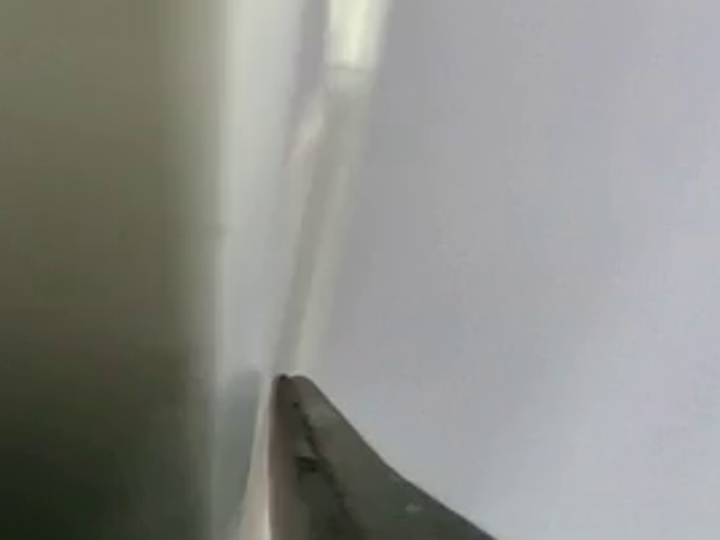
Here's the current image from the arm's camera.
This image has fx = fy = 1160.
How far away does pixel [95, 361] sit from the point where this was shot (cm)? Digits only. 6.6
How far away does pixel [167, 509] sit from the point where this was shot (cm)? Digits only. 8.2
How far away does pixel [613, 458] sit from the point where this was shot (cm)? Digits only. 67.4
